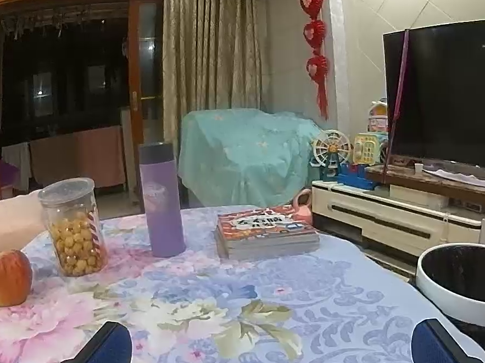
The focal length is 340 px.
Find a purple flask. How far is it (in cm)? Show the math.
Position in the image: (161, 200)
Edges: (143, 202), (179, 198)
Apparent size = √((179 - 143)² + (202 - 198)²) = 36 px
True size ≈ 6.2 cm
Depth = focal length × true size / apparent size = 340 × 6.2 / 36 = 58.6 cm
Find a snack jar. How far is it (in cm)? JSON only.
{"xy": [73, 228], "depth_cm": 48.4}
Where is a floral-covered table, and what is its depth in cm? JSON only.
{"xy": [230, 359], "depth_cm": 30.7}
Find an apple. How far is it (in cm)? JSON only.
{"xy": [6, 277], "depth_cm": 38.0}
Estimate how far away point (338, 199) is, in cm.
197.7
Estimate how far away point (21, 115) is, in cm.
277.9
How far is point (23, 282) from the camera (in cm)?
40.6
